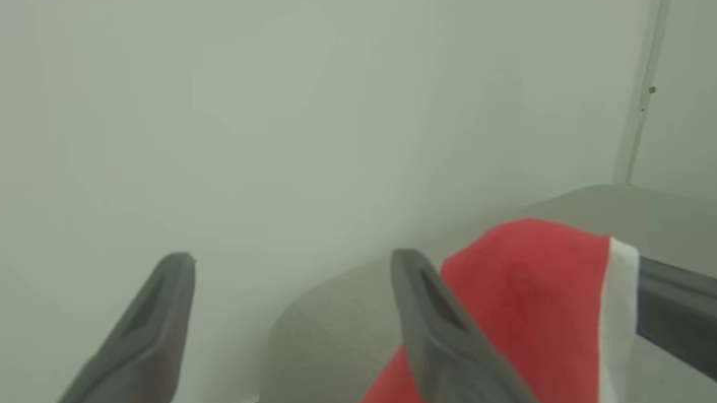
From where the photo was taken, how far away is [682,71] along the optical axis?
146.6cm

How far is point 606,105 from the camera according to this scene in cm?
163.4

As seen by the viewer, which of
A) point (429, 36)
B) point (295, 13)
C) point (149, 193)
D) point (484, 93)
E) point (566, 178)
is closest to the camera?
point (149, 193)

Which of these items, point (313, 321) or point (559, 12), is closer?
point (313, 321)

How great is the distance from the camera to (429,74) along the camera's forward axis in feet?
3.144

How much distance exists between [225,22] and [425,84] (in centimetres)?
43.5

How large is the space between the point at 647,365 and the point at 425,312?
54.2cm

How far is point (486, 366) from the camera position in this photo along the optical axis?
77mm

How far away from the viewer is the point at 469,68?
1047 mm

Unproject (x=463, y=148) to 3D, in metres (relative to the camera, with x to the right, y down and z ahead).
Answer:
(0.230, -0.115, 1.130)

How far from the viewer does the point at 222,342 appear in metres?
0.778

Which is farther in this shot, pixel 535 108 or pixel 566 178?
pixel 566 178

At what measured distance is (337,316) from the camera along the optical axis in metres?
0.646

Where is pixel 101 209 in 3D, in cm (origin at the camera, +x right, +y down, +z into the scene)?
(-31.5, 0.9, 58.0)

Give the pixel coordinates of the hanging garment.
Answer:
(525, 319)

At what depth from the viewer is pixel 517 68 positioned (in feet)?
3.915

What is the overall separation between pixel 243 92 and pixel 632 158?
1341 millimetres

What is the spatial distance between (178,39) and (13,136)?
0.224 metres
